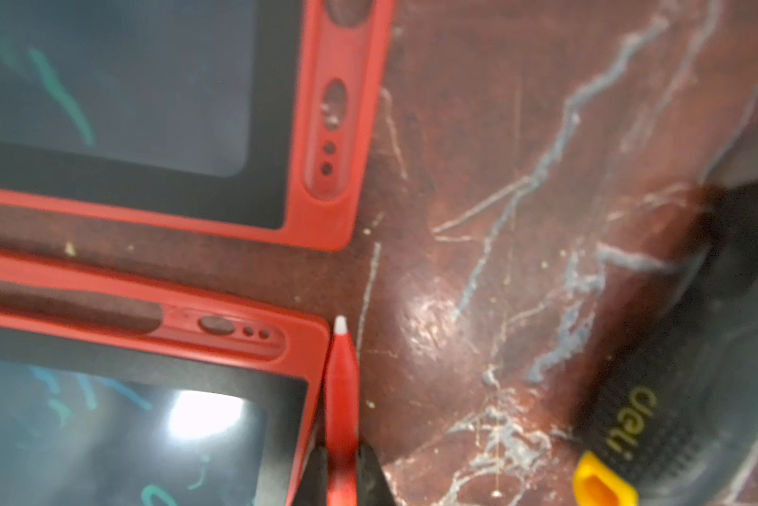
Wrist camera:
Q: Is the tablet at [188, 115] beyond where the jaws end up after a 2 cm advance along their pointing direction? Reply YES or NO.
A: NO
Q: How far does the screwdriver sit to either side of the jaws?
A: I'd say 7.5 cm to the right.
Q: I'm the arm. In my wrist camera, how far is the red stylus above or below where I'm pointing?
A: Go 2.8 cm up.
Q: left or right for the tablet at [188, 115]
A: Easy: left.
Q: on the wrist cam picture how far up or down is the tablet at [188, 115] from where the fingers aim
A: Move 8.7 cm up.
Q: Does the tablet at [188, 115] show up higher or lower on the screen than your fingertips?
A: In the image, the tablet at [188, 115] appears higher than the fingertips.
